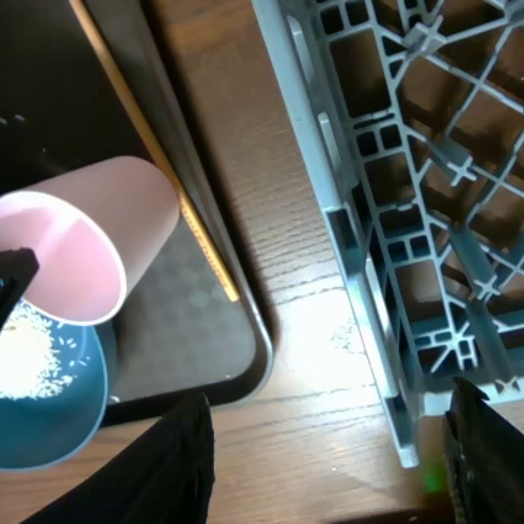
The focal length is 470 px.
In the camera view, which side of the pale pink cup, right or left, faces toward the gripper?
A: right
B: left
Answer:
A
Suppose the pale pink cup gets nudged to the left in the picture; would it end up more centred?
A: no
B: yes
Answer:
A
